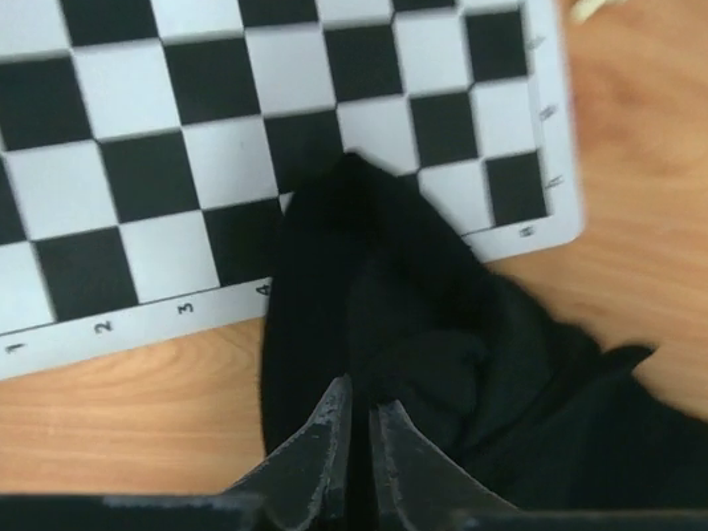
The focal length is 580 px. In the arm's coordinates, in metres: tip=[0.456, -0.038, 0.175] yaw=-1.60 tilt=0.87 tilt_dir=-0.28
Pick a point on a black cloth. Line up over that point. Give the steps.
Black cloth: at (517, 433)
Spot straight below the gripper: (276, 339)
Gap right in the image ≈ 0.125 m
Gap up in the image ≈ -0.049 m
Image right, in the arm's axes = (cos(yaw), sin(yaw)) = (cos(-1.60), sin(-1.60)) = (-0.029, -1.000)
Image up, in the arm's axes = (-sin(yaw), cos(yaw)) = (1.000, -0.029)
Move = gap right · image right + gap up · image up = 0.125 · (-0.029, -1.000) + (-0.049) · (1.000, -0.029) = (-0.053, -0.124) m
Target = tip + move = (0.456, -0.038) + (-0.053, -0.124) = (0.403, -0.162) m
Distance to move = √((-0.053)² + (-0.124)²) = 0.135 m
Lined up before the move (within 0.02 m)? 0.135 ≥ 0.02, so no
